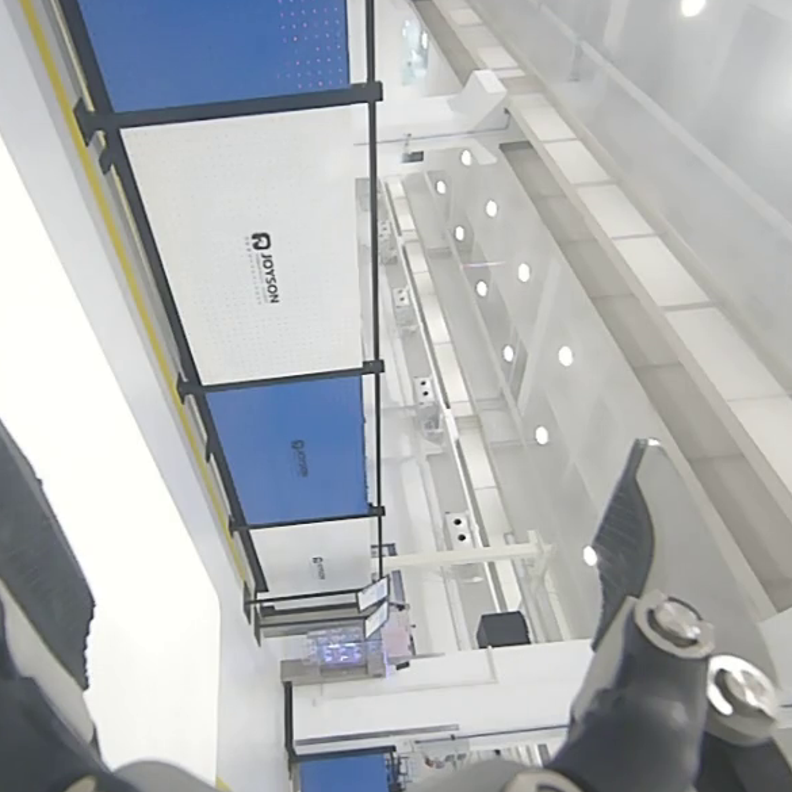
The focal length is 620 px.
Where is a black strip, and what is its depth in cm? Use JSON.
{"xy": [165, 115], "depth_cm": 211.7}
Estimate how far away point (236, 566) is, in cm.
361.6
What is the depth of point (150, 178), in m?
2.22
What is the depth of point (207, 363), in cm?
272.9
